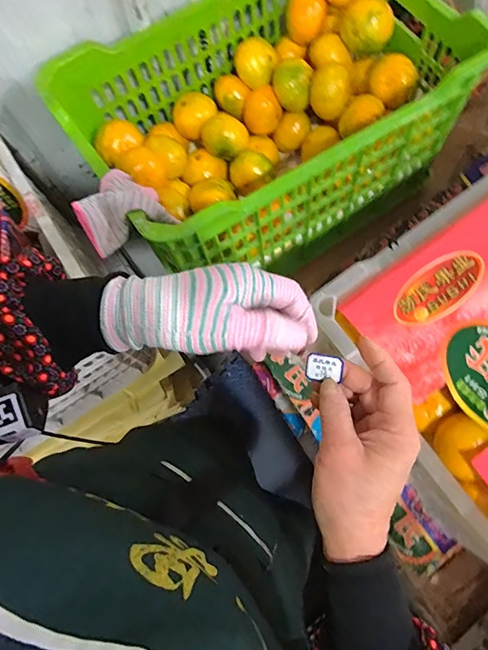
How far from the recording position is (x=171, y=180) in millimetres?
602

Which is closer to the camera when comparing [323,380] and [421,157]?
[323,380]

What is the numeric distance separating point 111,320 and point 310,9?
570 mm

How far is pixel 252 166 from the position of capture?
1.932 ft

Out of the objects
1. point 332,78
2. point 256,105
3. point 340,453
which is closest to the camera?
point 340,453

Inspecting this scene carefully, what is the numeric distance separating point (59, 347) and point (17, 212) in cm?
30.3

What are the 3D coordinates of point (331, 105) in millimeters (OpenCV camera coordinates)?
(123, -305, 577)

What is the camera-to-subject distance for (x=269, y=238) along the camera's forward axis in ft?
1.814

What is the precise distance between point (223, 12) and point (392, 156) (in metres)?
0.298

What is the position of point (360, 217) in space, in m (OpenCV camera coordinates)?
(0.190, -0.172, 0.663)

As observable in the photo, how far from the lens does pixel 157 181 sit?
1.899 ft

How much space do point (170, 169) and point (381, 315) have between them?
390 millimetres

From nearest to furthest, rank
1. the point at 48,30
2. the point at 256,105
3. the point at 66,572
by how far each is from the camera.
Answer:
the point at 66,572, the point at 48,30, the point at 256,105

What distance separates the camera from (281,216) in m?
0.521

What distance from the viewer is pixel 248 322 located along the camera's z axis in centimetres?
26.5

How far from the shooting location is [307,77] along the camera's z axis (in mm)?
587

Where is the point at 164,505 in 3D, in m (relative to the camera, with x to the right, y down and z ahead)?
(-0.058, 0.134, 0.309)

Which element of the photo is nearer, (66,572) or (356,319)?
(66,572)

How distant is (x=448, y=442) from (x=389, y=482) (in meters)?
0.170

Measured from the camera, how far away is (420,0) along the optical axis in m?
0.510

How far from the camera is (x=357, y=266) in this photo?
1.364ft

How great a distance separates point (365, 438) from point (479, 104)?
2.413 ft

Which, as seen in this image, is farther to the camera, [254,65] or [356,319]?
[254,65]
